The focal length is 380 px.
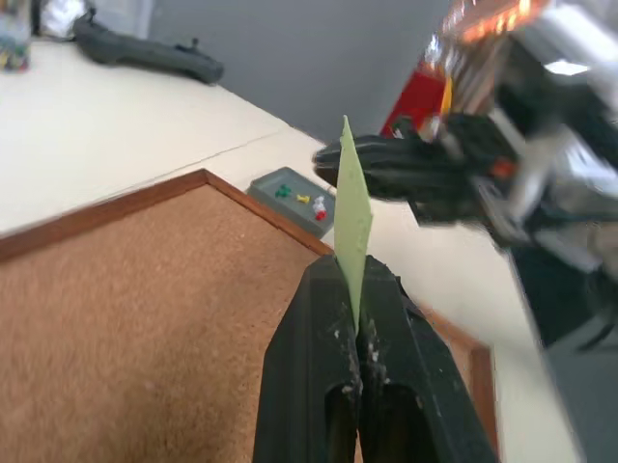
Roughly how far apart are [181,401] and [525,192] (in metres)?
0.183

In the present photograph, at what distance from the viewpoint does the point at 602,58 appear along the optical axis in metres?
0.139

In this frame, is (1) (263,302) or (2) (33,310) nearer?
(2) (33,310)

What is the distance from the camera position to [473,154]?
19.0cm

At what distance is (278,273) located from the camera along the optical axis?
0.274 m

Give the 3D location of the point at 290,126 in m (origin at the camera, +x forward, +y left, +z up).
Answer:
(0.656, 0.033, 0.185)

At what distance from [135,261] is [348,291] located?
0.187 m

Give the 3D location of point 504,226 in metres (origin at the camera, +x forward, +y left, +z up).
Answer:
(0.182, -0.094, 0.004)

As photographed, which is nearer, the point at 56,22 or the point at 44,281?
the point at 44,281

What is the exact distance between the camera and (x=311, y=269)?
8.1cm

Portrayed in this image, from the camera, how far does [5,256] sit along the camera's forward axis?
0.616ft

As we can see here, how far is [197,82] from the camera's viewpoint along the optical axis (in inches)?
25.68

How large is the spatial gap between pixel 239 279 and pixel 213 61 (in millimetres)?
529

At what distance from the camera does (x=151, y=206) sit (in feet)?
0.901

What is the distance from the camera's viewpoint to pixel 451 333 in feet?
1.002

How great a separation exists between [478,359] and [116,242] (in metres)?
0.271

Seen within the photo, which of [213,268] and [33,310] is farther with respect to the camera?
[213,268]

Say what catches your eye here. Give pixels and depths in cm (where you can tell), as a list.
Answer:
- green note (350, 204)
- grey tray (273, 183): 41.1 cm
